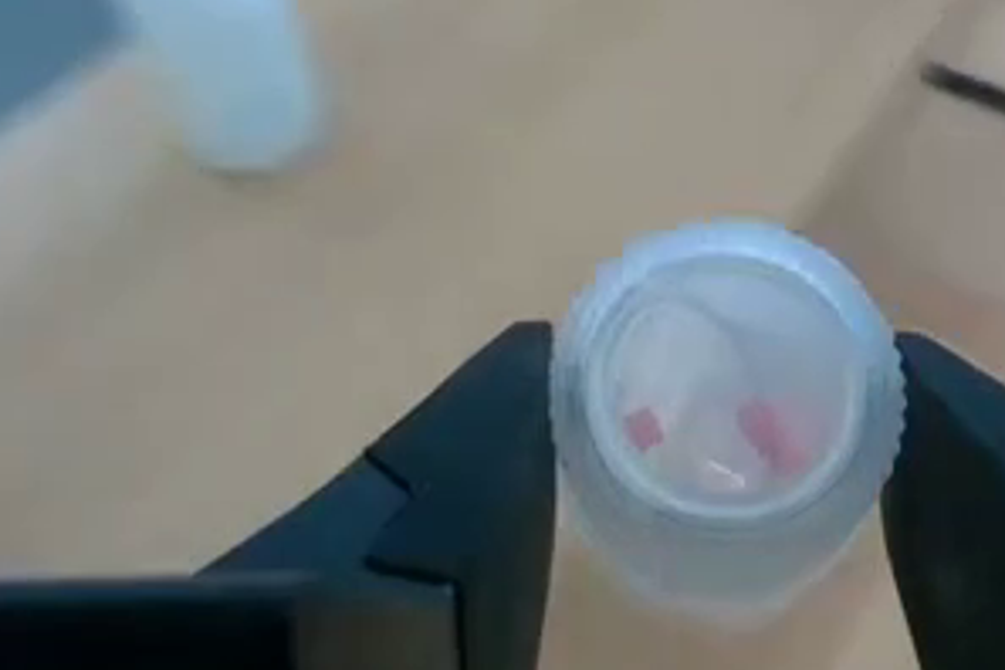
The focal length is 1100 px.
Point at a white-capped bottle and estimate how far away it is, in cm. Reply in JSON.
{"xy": [722, 411], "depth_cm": 9.8}
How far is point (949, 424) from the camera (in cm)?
8.5
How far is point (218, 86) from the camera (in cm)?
25.2
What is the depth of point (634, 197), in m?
0.26
